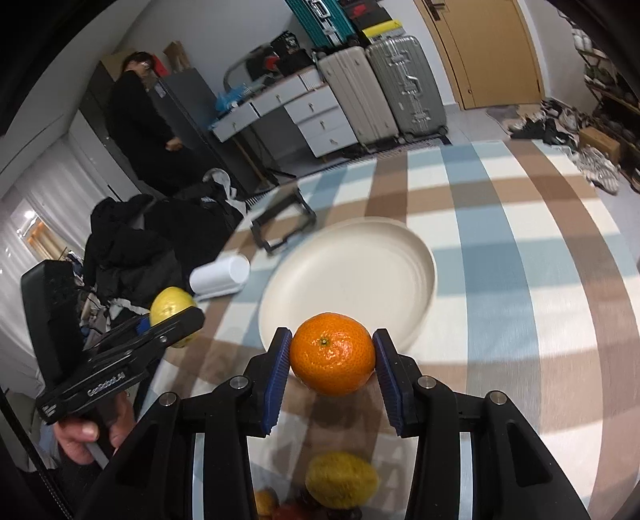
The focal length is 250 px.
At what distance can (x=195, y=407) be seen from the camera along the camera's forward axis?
0.07 metres

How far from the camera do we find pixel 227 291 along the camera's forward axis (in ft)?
1.33

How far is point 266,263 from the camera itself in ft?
1.35

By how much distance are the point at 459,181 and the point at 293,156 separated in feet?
8.34

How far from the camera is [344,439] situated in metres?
0.19

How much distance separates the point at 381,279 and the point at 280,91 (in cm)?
192.0

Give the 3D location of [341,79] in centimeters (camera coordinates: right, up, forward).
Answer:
(6.4, 136.8, 129.7)

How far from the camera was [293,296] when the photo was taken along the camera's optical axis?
32.4cm

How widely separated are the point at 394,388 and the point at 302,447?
0.582 feet

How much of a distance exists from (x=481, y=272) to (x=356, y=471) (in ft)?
0.73

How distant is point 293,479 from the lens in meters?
0.17

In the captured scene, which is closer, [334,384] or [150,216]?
[334,384]

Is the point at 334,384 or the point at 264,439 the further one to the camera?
the point at 264,439

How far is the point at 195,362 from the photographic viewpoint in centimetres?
33.6

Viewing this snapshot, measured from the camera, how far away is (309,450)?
0.19 meters

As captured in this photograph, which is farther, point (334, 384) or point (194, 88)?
point (194, 88)

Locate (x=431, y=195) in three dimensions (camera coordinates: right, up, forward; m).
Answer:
(0.152, 0.124, 0.340)

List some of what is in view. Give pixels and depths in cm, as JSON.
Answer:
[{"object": "mandarin", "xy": [333, 353], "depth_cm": 11.2}]
